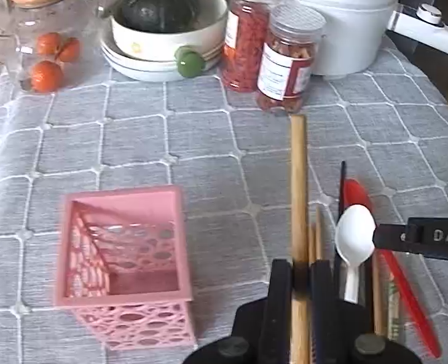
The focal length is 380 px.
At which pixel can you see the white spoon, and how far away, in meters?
(357, 231), 0.308 meters

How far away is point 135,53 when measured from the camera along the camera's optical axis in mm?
419

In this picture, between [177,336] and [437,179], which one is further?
[437,179]

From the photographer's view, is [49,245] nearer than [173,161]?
Yes

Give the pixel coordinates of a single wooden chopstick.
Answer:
[298, 183]

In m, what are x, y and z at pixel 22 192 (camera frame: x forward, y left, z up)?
(0.337, 0.201, -0.010)

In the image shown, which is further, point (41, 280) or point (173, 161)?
point (173, 161)

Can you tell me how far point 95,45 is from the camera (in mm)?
474

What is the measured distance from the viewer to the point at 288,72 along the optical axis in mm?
382

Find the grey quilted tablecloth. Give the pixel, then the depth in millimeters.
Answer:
(194, 135), 401 millimeters

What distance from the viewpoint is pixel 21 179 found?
34.7 cm

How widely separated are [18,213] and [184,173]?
0.17m

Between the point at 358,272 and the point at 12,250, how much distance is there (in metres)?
0.30

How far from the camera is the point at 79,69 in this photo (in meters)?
0.47

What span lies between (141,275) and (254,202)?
124mm

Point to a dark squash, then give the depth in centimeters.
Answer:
[159, 5], 40.6 centimeters

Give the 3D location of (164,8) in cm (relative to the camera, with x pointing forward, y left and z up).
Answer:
(40.7, 7.6, 20.0)

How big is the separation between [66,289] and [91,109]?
277 mm

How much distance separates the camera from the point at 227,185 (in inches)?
14.21

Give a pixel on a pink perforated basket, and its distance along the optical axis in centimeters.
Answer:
[125, 264], 28.5 centimeters

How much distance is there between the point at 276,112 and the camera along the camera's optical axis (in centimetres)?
43.0

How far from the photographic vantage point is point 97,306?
18.2 cm
